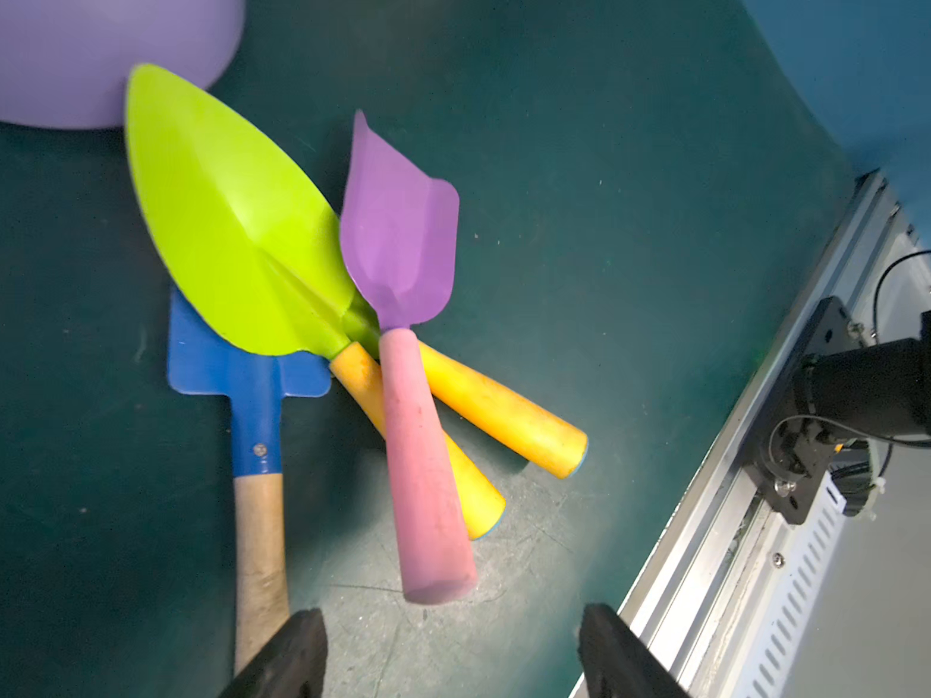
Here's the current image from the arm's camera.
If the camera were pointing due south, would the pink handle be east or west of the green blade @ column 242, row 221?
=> West
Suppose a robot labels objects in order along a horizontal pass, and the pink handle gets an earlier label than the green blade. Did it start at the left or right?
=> Right
